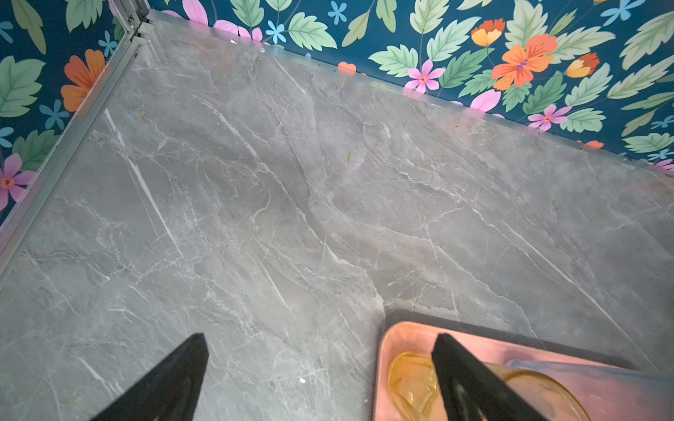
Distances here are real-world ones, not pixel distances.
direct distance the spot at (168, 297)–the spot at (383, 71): 44.0 centimetres
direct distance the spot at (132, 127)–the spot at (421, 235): 39.4 centimetres
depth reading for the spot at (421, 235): 32.9 centimetres
